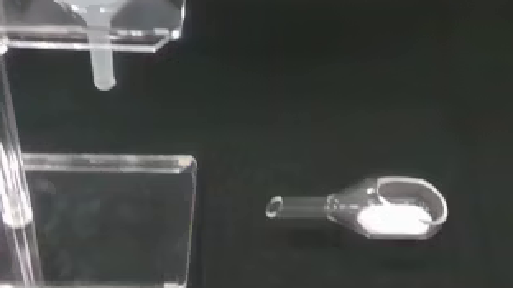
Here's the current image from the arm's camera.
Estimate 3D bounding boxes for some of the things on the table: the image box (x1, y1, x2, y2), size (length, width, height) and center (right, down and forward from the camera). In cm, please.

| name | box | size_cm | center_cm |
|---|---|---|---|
| clear glass scoop | [266, 176, 447, 240] | [10.3, 3.0, 1.9] | [6.0, 3.8, 59.9] |

